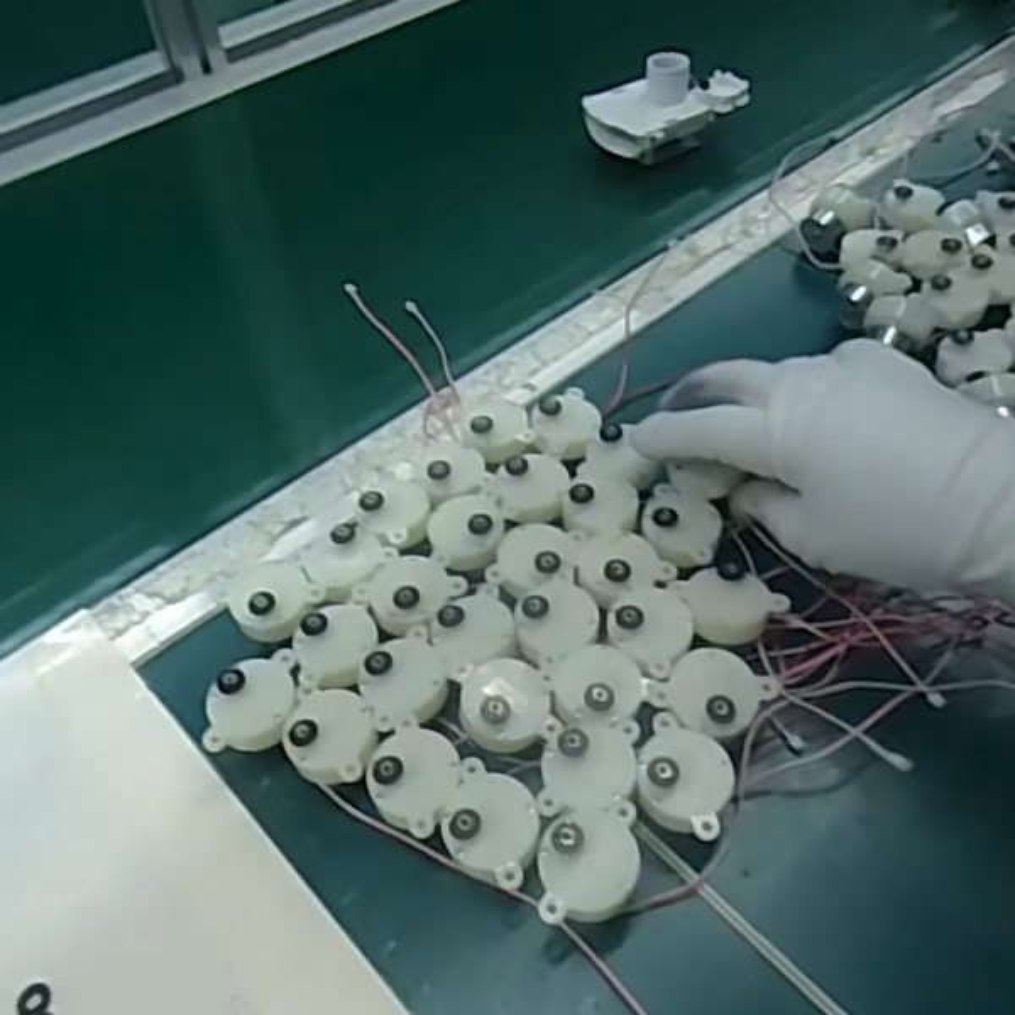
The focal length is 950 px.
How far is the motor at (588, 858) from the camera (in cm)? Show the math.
Edge pixels: (588, 807), (588, 923)
Physical size ≈ 3.8 cm
Apparent size = 923 − 807 = 116 px
Distance = focal length × physical size / apparent size = 950 × 3.8 / 116 = 31.1 cm
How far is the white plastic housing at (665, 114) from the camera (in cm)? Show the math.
Edge pixels: (604, 151), (731, 71)
Physical size ≈ 10.0 cm
Apparent size = √((731 − 604)² + (151 − 71)²) = 150 px
Distance = focal length × physical size / apparent size = 950 × 10.0 / 150 = 63.3 cm
